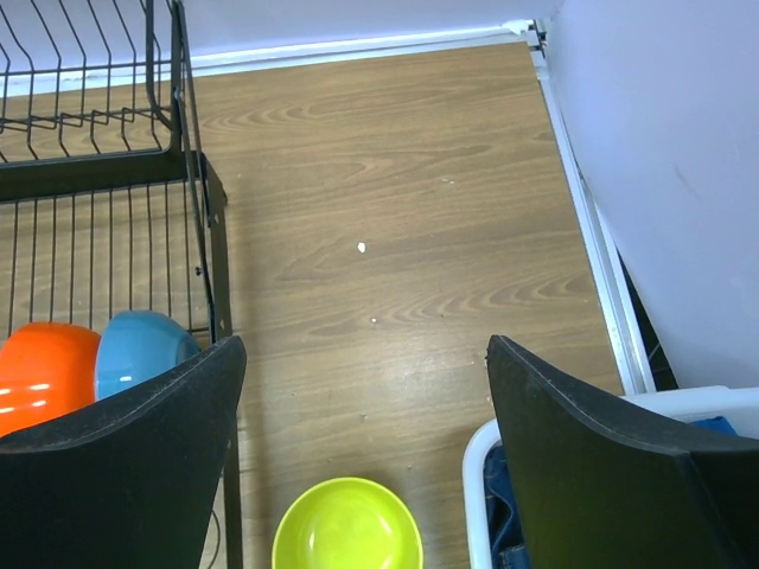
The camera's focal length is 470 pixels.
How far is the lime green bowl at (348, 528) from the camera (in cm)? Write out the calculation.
True size ≈ 10.3 cm
Edge pixels: (280, 522), (415, 522)
Apparent size = 415 - 280 = 135 px
Distance = focal length * true size / apparent size = 470 * 10.3 / 135 = 35.9 cm
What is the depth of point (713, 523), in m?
0.051
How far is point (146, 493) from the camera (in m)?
0.087
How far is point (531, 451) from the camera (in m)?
0.103
